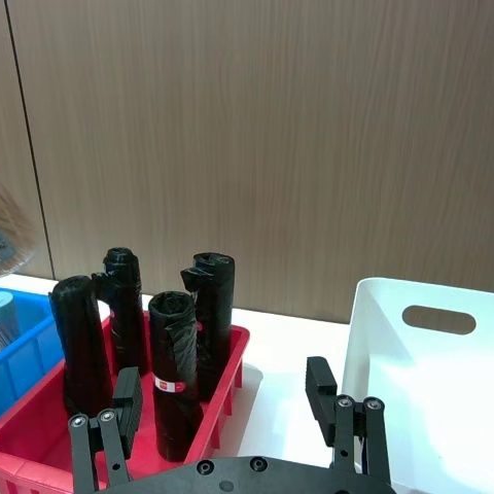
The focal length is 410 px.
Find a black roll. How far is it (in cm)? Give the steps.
Pixel: (178, 412)
Endpoints: (153, 377), (196, 374)
Size in the image = √((196 − 153)² + (377 − 374)²) = 43 px
Physical size ≈ 3.8 cm
Distance from the camera = focal length × physical size / size in the image = 410 × 3.8 / 43 = 36.2 cm
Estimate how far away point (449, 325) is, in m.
0.569
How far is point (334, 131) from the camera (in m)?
0.529
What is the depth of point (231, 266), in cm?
42.4
